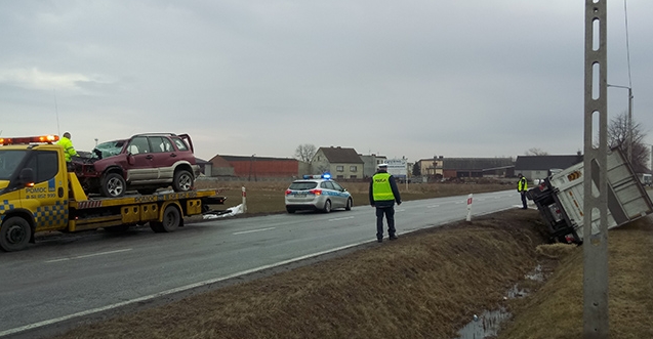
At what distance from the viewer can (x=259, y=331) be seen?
19.7ft

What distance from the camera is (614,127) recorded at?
44353 mm

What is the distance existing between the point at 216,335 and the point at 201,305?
121 cm

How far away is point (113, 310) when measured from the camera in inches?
263

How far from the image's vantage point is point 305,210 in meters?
25.1

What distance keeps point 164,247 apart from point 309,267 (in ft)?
14.4

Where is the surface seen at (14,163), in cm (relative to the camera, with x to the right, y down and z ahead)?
(-674, -13, 1204)

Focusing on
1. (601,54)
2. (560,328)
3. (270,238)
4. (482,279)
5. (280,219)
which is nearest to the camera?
(601,54)

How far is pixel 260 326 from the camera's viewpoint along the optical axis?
6094 mm

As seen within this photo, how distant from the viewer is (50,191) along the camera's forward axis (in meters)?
12.4

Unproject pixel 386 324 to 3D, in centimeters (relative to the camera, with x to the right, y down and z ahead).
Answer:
(82, 210, 775)

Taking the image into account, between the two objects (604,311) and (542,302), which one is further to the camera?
(542,302)

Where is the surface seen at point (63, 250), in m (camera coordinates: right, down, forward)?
(-5.57, 1.71, 11.83)

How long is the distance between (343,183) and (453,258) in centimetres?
6084

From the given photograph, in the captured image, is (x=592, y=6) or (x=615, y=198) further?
(x=615, y=198)

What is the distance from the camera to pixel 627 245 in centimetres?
1330

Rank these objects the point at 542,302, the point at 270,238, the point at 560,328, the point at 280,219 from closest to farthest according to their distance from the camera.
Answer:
1. the point at 560,328
2. the point at 542,302
3. the point at 270,238
4. the point at 280,219

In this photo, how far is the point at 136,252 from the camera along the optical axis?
11643 millimetres

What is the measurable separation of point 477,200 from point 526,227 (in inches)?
858

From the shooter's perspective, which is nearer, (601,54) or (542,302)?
(601,54)

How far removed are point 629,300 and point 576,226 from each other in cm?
877

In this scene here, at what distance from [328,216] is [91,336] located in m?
17.0

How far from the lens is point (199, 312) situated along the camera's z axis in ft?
20.8
